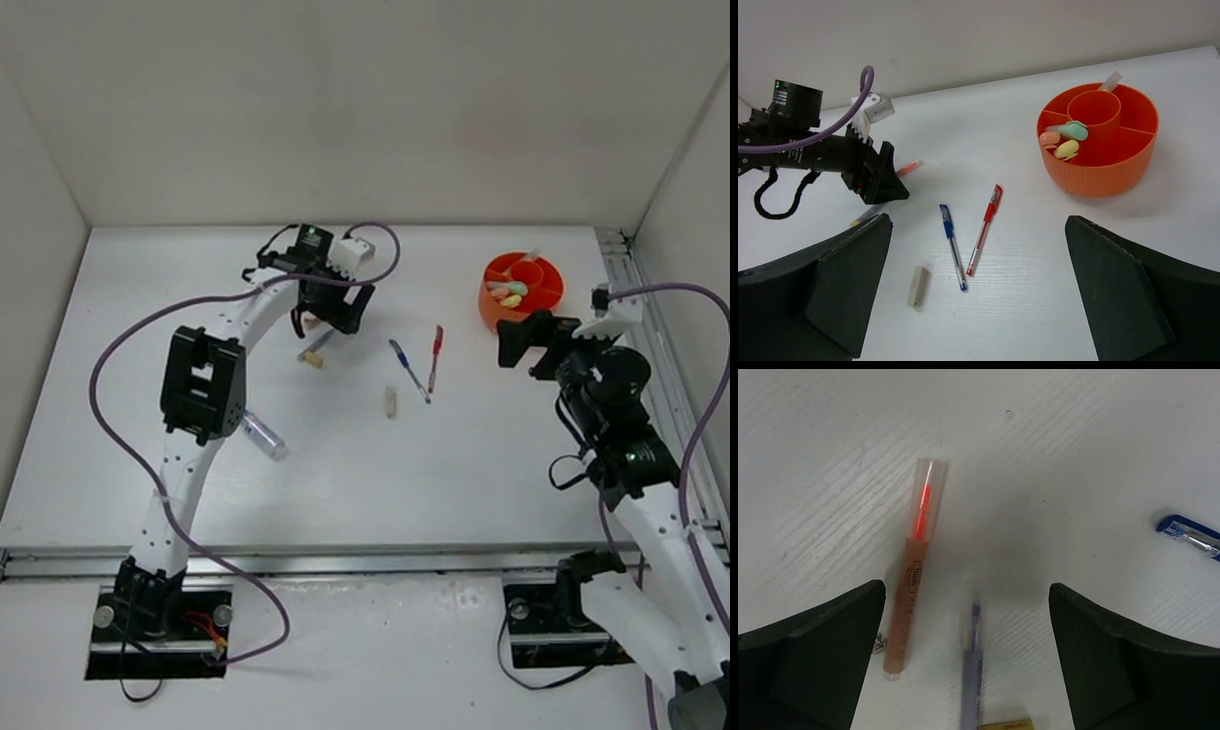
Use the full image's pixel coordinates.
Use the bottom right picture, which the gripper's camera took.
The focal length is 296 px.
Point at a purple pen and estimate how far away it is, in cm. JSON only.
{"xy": [973, 670], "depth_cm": 16.4}
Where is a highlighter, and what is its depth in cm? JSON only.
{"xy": [913, 594], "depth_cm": 15.1}
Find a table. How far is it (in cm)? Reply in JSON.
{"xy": [1077, 459], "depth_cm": 14.4}
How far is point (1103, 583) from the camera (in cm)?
16.1
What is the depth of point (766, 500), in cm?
14.0
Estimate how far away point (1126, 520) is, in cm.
15.3
